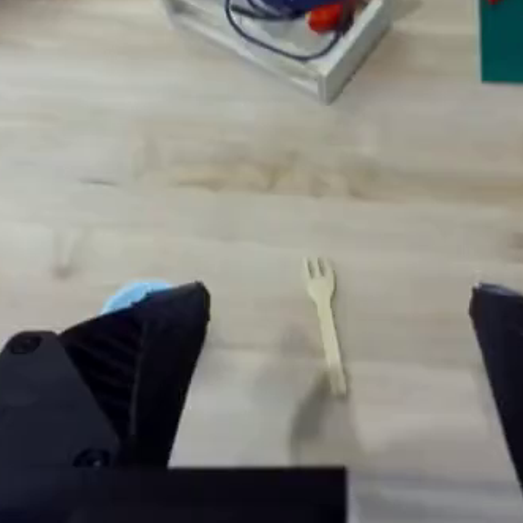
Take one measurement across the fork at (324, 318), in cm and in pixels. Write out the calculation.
Real size ~ 10.7 cm
Edges: (317, 258), (333, 393)
Apparent size = sqrt((333 - 317)**2 + (393 - 258)**2) = 136 px
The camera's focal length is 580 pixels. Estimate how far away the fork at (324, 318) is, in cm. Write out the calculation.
Depth = focal length * real size / apparent size = 580 * 10.7 / 136 = 45.6 cm
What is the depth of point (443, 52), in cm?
54.2
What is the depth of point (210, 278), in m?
0.467
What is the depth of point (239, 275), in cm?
46.8
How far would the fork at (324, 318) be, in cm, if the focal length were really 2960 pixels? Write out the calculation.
Depth = focal length * real size / apparent size = 2960 * 10.7 / 136 = 232.9 cm
